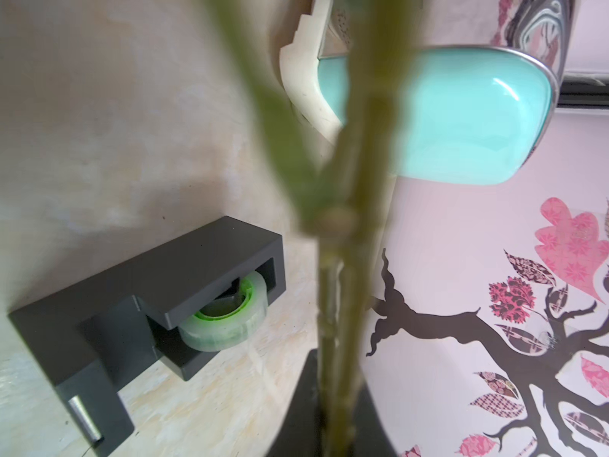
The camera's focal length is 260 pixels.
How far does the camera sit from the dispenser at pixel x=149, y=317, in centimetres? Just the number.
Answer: 13.6
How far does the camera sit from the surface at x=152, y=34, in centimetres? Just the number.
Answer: 13.7
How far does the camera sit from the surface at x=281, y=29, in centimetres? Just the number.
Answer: 20.2
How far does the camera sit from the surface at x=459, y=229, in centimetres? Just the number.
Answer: 55.5
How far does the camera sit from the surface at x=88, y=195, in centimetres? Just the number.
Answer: 13.3
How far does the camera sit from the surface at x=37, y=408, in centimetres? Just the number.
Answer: 14.0
